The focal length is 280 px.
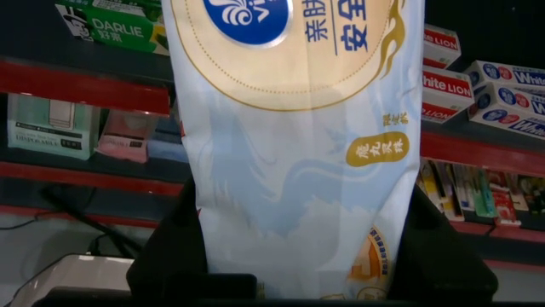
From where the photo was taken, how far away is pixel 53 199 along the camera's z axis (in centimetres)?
102.5

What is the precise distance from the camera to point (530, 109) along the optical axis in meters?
0.354

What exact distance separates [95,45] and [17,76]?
0.090m

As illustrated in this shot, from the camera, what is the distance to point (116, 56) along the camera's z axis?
1.066ft

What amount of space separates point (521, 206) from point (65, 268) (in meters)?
1.498

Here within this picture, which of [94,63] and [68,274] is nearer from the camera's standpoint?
[94,63]

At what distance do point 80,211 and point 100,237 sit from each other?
0.126 m

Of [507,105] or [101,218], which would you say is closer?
[507,105]

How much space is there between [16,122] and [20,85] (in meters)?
0.434

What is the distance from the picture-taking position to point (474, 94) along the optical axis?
0.373 meters

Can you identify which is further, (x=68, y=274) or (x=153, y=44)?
(x=68, y=274)

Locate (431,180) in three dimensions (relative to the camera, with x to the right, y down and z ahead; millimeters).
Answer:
(480, 71, 816)

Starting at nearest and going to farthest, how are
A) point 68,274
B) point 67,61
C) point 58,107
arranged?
point 67,61 → point 58,107 → point 68,274

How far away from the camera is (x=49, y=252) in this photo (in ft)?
3.436

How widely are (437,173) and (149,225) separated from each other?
1.031 metres

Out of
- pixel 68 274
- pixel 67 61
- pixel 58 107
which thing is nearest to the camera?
pixel 67 61

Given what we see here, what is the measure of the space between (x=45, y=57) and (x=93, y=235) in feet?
3.177

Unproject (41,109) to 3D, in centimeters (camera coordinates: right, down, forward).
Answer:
(-51.9, -10.8, 64.5)

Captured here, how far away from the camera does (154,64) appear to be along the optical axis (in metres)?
0.328

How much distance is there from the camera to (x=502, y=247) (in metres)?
1.196

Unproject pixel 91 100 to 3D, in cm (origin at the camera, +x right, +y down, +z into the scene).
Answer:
(-21.1, -6.7, 33.7)

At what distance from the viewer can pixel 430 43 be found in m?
0.354

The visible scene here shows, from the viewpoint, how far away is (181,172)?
725 millimetres
